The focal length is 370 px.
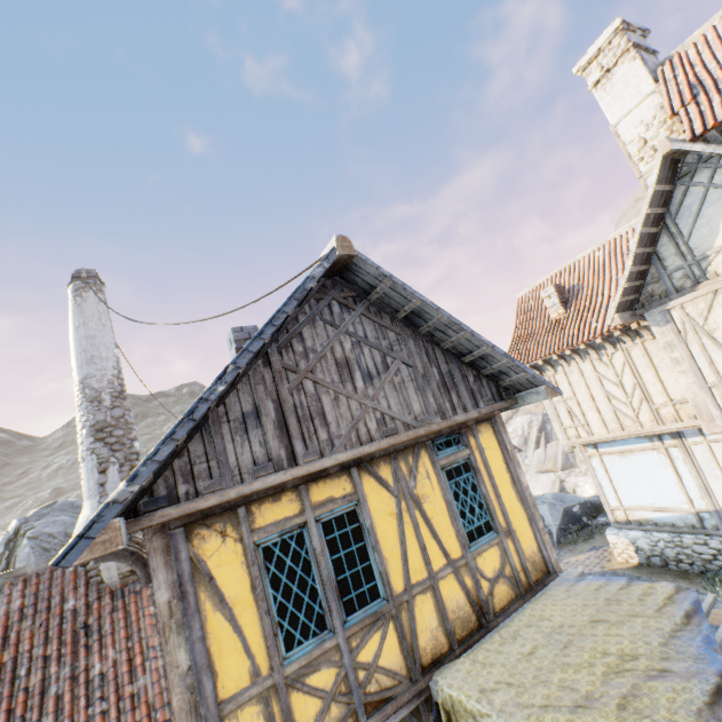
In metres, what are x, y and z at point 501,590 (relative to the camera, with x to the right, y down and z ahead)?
(2.17, 3.55, 5.65)

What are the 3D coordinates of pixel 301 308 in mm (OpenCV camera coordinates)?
(-876, -770, 5364)

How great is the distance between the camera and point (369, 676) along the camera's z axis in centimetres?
438

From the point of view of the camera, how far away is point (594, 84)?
10771 mm

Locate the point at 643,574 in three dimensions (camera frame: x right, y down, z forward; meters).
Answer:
(8.38, 6.35, 10.90)

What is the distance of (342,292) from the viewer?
230 inches

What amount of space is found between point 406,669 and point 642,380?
9772 mm

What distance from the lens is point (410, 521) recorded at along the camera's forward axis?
5.34 m

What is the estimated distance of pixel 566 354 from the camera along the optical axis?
11.6 m

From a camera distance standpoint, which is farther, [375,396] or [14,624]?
[14,624]

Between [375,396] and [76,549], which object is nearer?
[76,549]

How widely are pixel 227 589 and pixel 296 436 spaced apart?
1812 mm

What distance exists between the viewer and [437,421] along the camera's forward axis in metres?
5.88

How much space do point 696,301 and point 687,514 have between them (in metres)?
6.38

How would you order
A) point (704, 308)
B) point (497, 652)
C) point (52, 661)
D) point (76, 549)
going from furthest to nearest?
point (704, 308)
point (52, 661)
point (497, 652)
point (76, 549)

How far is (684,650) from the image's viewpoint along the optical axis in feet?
12.3

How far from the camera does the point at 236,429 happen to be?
440cm

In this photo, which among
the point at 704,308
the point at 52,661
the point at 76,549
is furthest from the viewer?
the point at 704,308

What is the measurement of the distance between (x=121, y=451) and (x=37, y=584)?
2.61 m

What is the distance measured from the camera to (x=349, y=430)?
507 cm

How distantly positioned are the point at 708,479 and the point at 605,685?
9.21m

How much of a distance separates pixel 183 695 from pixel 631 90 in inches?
611
